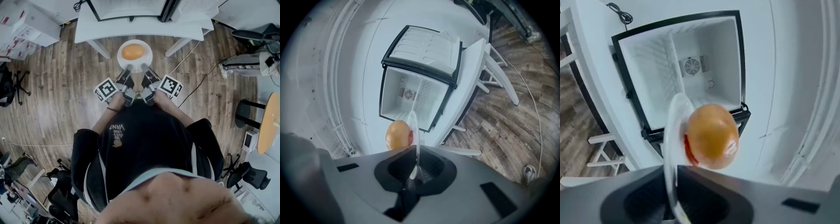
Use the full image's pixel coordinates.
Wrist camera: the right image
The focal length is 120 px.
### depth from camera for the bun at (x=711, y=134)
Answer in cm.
approx. 12.9 cm

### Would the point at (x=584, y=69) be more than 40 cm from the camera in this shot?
no

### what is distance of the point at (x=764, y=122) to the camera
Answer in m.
approx. 1.729 m

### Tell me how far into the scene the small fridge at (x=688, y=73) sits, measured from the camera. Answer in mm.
approx. 618 mm

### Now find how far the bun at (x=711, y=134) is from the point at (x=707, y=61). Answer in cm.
approx. 57.6 cm

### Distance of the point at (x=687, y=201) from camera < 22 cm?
yes

